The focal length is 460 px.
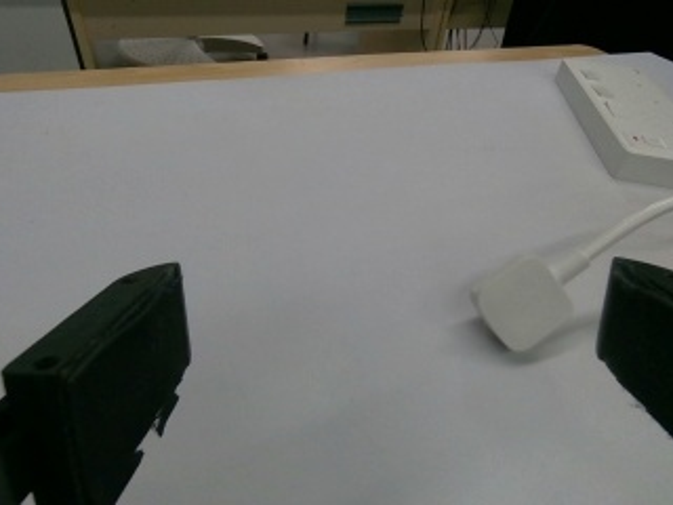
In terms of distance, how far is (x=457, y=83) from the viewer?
47.3 cm

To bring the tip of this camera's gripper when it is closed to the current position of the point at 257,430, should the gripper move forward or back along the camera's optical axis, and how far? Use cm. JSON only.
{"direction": "forward", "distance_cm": 6.5}

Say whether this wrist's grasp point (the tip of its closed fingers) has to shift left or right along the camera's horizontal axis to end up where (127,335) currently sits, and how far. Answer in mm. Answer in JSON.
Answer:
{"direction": "left", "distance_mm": 44}

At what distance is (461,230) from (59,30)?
1358mm

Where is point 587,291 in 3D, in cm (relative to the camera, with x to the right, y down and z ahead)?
(14.2, 2.2, 25.3)

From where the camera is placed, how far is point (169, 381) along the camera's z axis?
0.084m

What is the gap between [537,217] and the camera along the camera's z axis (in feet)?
0.997

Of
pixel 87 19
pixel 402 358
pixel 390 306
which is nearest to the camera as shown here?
pixel 402 358

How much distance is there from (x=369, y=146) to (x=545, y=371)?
0.212 meters

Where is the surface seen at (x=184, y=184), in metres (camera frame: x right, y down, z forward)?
(-0.098, -0.044, 0.297)

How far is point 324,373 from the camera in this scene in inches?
7.89

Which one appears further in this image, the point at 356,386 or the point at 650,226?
the point at 650,226

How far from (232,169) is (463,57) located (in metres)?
0.424

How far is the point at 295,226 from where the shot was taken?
0.900 feet

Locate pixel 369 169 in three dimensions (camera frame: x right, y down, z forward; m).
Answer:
(0.024, -0.060, 0.330)

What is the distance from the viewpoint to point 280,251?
25.6cm

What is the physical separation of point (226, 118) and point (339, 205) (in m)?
0.138

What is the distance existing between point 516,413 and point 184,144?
0.908 ft

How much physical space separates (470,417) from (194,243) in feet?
0.551

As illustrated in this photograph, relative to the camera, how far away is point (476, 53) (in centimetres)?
62.2

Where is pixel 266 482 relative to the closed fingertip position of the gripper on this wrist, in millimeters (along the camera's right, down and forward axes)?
(-37, 76, 51)

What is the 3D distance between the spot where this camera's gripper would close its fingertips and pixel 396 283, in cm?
13.5

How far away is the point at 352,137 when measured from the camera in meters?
0.362

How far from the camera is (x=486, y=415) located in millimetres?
191

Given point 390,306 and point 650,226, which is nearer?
point 390,306

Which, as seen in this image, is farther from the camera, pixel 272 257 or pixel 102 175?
pixel 102 175

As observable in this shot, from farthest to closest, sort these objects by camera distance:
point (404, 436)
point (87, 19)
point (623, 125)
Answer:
point (87, 19)
point (623, 125)
point (404, 436)
